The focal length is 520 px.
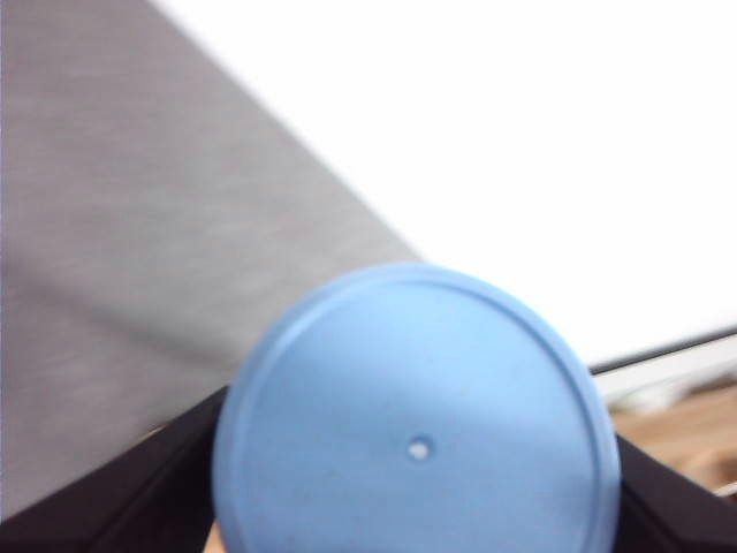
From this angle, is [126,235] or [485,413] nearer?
[485,413]

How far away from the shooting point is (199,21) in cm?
57.3

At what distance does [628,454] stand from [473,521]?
0.036 metres

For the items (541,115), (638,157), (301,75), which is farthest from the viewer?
(638,157)

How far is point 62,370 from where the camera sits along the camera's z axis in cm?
32.9

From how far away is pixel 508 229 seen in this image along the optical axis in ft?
3.103

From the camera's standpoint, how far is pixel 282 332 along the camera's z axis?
0.077 m

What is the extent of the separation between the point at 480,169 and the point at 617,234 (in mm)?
350

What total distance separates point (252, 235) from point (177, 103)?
0.488 ft

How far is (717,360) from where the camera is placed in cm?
142.0

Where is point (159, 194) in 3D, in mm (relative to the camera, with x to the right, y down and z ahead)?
(-195, -71, 456)

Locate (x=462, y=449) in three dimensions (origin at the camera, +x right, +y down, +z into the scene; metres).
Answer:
(0.011, 0.025, 0.075)

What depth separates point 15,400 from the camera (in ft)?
0.980

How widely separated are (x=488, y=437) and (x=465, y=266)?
976 millimetres

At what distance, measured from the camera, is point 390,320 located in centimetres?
7.8

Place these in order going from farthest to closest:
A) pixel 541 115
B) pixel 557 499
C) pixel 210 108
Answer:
pixel 541 115
pixel 210 108
pixel 557 499

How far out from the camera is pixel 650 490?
81mm

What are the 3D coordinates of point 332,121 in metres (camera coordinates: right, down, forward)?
(-0.069, -0.207, 0.701)

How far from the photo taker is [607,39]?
62.9 centimetres

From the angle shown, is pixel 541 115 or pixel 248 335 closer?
pixel 248 335

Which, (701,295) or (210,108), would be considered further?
(701,295)

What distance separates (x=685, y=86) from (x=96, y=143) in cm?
70.7
